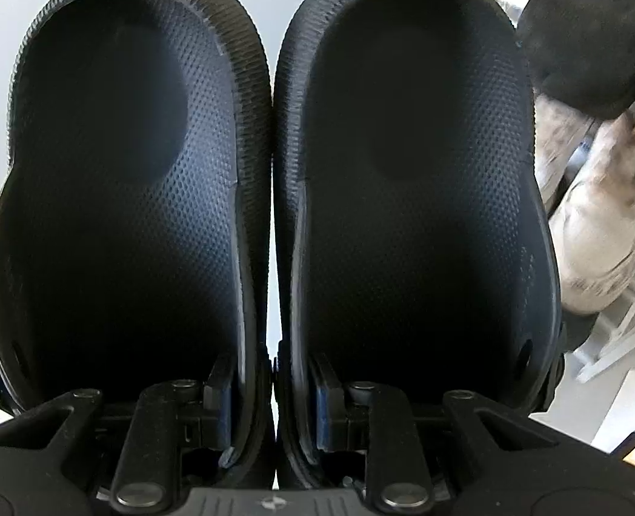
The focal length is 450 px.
When you look at this photo, can you tell me which of the two, the spot at (511, 478) or the spot at (607, 378), is positioned farther away from the camera that took it? The spot at (607, 378).
Compute the depth difference, the spot at (599, 360) minus the spot at (8, 495). 67 centimeters.
From the camera, how far is the spot at (29, 19)? 44 centimeters.
